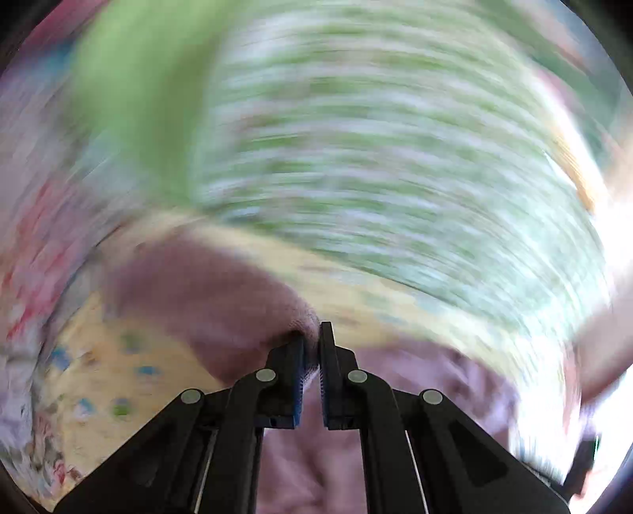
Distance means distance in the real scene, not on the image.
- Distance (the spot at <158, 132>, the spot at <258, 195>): 0.156 meters
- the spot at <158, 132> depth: 0.220 meters
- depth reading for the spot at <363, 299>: 0.326 meters
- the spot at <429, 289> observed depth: 0.374 meters
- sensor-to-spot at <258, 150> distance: 0.230 meters
